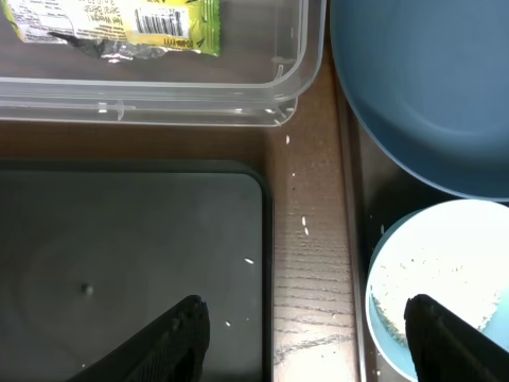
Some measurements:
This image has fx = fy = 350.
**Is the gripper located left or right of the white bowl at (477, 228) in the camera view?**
Left.

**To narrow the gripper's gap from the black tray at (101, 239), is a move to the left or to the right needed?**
Left.

